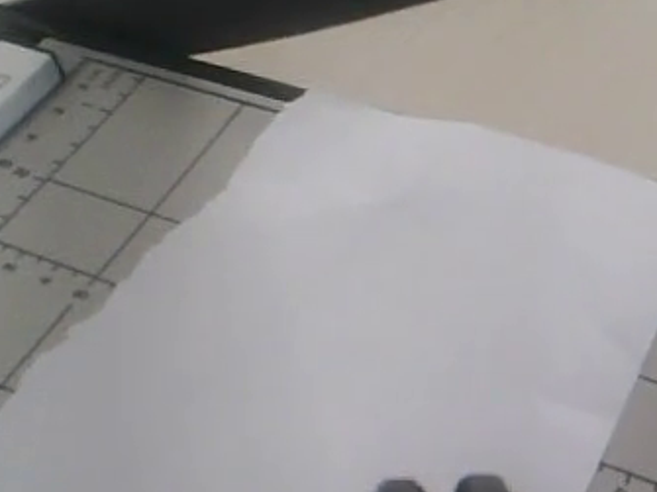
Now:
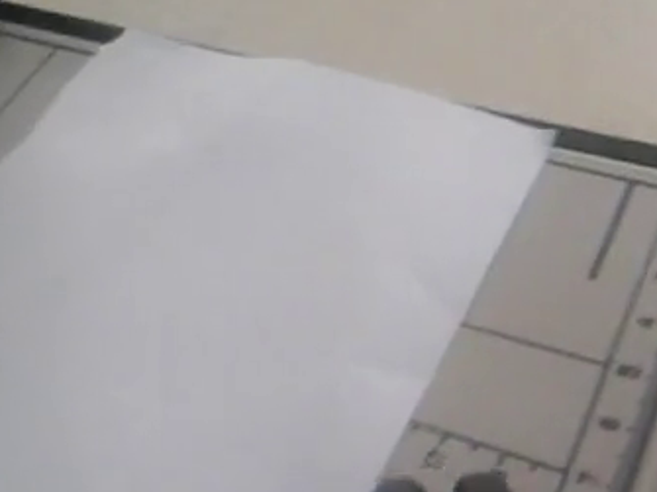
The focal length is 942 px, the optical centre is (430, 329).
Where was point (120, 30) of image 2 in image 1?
[301, 90]
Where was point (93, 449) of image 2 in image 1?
[310, 473]
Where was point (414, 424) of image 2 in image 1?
[603, 465]
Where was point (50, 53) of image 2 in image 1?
[237, 109]
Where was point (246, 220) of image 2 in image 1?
[431, 270]
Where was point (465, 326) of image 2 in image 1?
[643, 378]
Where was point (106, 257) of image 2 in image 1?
[307, 299]
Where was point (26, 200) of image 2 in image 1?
[229, 243]
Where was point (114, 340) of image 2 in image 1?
[320, 374]
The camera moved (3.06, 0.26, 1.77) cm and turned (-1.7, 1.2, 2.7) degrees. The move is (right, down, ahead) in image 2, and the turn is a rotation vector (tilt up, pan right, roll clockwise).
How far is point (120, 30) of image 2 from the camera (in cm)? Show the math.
Match in image 1: (301, 90)
Lens distortion: small
Without the rotation = (301, 90) rotated by (1.7, -1.2, -2.7) degrees = (268, 66)
Shift in x = 268 − 120 = 148 px
Pixels from centre = 268 − 430 = -162 px
Depth = (focal length × move right − pixels from centre × move ahead) / shift = (942 × 3.06 − (-162) × 1.77) / 148 = (2882.52 − (-286.74)) / 148 = 3169.26 / 148 = 21.4 cm
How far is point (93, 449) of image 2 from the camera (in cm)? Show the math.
Match in image 1: (310, 473)
Lens distortion: small
Without the rotation = (310, 473) rotated by (1.7, -1.2, -2.7) degrees = (297, 451)
Shift in x = 297 − 93 = 204 px
Pixels from centre = 297 − 430 = -133 px
Depth = (focal length × move right − pixels from centre × move ahead) / shift = (942 × 3.06 − (-133) × 1.77) / 204 = (2882.52 − (-235.41)) / 204 = 3117.93 / 204 = 15.3 cm
